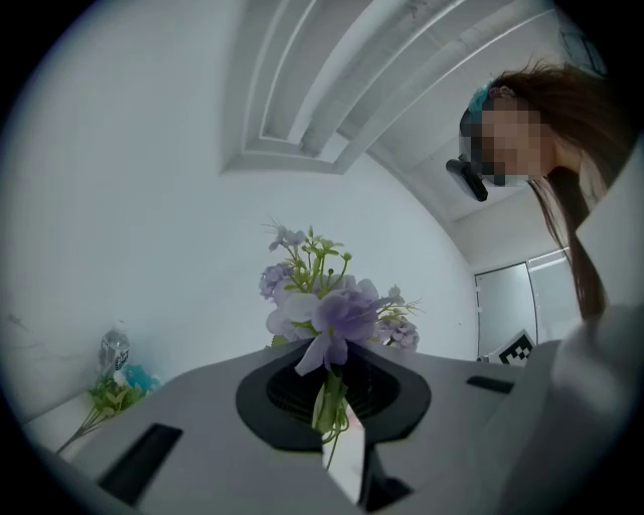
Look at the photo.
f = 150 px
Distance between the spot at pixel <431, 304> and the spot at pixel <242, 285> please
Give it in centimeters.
123.9 cm
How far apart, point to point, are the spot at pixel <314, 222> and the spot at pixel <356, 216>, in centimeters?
28.4 cm
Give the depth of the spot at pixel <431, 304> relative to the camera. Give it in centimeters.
100.2 cm
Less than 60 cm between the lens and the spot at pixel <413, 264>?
no
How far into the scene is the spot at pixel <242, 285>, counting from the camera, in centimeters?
46.8 cm
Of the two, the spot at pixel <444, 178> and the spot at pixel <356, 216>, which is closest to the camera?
the spot at pixel <356, 216>
